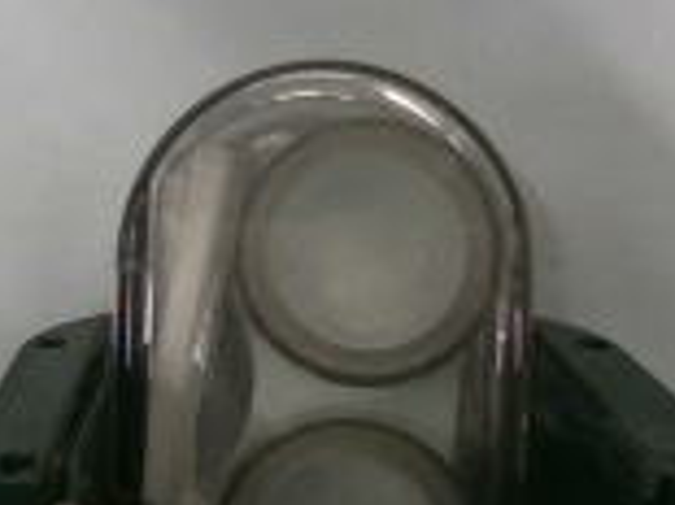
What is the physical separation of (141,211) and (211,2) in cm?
4.1

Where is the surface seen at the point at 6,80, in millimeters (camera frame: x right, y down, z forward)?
(-39, -20, 110)

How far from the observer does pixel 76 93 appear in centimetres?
11.1

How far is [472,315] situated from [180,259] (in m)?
0.025

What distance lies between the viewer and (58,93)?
111mm

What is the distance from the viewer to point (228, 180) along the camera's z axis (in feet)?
0.269

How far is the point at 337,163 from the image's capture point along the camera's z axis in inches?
3.23

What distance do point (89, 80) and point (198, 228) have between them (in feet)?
0.129

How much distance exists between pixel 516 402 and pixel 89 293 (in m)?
0.051

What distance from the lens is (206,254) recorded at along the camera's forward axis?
0.266ft

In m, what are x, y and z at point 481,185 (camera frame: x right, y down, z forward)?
(0.012, -0.005, 0.083)

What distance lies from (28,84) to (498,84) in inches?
2.19

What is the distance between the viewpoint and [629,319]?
11.6 centimetres

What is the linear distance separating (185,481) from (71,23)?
0.060m

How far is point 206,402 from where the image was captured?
80mm

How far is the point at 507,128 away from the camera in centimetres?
11.7

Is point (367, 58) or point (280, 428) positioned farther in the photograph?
point (367, 58)

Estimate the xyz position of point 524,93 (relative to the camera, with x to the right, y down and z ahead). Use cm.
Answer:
(2.1, -1.8, 11.8)

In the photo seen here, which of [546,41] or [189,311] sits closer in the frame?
[189,311]

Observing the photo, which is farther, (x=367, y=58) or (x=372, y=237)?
(x=367, y=58)

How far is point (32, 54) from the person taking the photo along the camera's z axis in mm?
111
